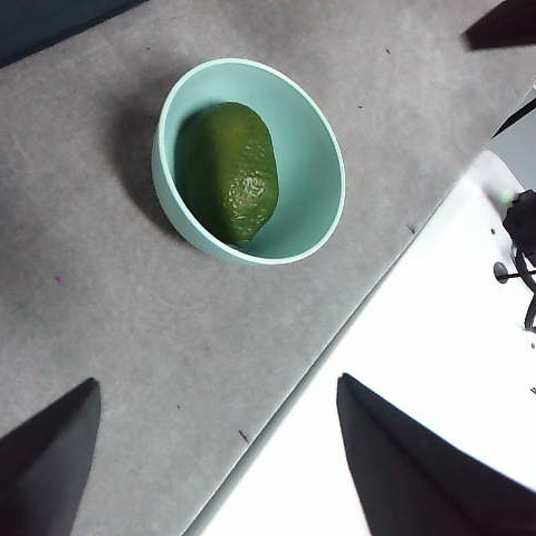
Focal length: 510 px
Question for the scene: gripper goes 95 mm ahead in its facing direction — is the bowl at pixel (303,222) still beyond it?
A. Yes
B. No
A. Yes
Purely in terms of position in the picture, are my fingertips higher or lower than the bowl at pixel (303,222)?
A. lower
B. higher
A. lower
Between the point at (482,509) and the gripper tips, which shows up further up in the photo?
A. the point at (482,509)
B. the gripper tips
B. the gripper tips
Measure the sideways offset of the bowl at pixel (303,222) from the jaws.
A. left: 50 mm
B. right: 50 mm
B. right: 50 mm
